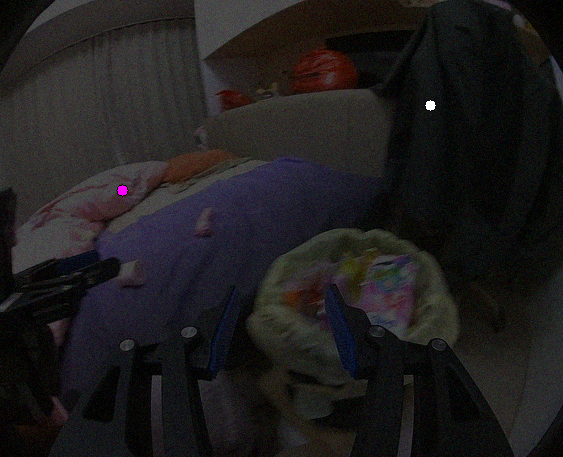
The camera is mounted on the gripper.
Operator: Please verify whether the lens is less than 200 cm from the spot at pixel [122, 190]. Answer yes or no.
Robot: yes
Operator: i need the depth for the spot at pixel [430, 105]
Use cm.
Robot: I'd estimate 36.5 cm.
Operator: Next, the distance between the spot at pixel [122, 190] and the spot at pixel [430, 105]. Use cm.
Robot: They're about 116.3 cm apart.
